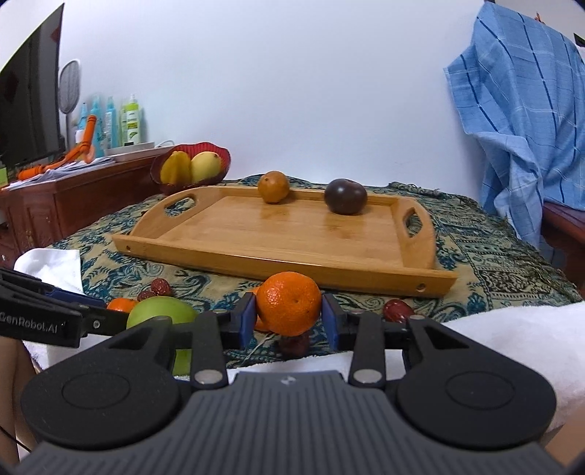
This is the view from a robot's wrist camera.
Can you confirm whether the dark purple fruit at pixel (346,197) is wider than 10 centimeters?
no
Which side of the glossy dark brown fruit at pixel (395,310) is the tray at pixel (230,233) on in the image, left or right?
left
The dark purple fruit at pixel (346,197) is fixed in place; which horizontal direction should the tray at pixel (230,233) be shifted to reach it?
right
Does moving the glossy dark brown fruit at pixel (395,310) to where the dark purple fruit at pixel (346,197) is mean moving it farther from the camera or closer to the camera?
farther
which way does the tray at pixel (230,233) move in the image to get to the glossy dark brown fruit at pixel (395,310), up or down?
down
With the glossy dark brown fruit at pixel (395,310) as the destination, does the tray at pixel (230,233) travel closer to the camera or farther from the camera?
closer
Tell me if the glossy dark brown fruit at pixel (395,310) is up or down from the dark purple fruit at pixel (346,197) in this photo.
down
